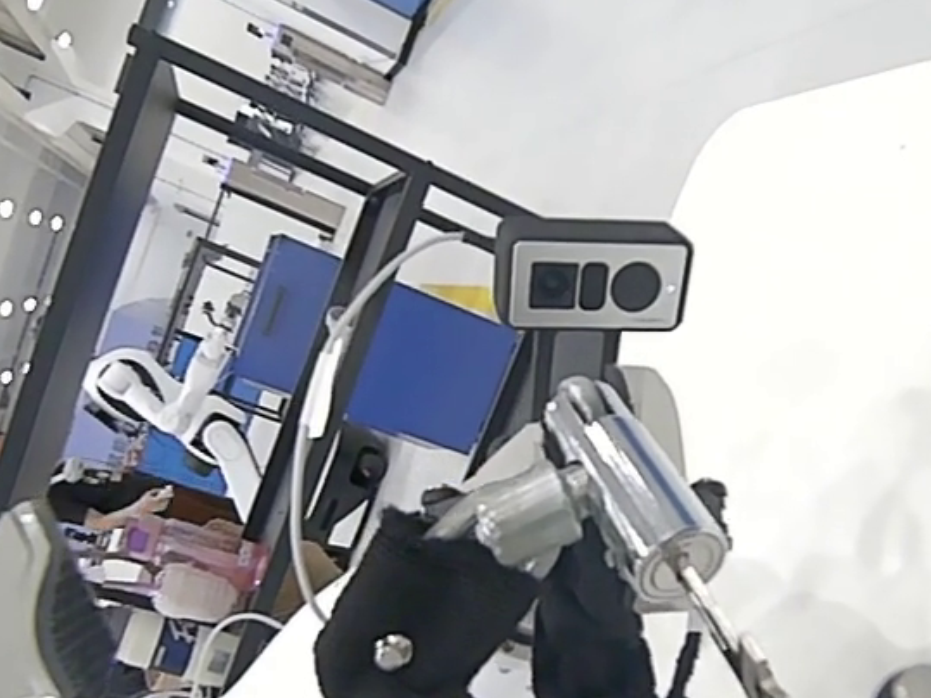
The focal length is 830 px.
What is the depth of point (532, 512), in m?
0.159
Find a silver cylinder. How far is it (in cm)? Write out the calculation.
Location: (650, 519)
Edge pixels: (591, 516), (672, 462)
Size in the image = √((672 - 591)² + (516 - 462)²) = 97 px
True size ≈ 1.8 cm
Distance from the camera = focal length × true size / size in the image = 830 × 1.8 / 97 = 15.4 cm
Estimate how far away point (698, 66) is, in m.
2.274
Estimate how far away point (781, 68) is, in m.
1.876
